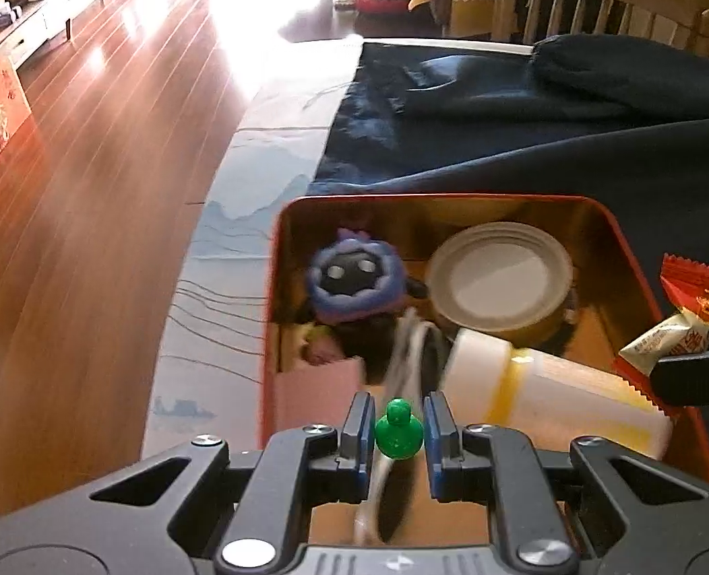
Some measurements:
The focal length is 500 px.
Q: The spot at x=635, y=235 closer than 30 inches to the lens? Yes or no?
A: Yes
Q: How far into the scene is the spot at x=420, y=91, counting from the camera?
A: 15.7 inches
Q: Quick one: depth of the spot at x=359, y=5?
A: 88.7 inches
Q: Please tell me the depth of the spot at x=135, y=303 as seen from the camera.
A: 49.1 inches
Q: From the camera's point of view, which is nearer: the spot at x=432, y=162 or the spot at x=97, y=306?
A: The spot at x=432, y=162
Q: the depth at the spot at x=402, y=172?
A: 14.6 inches
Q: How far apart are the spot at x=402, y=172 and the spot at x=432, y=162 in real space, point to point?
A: 1.1 inches
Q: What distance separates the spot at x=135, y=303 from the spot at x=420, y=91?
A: 42.4 inches
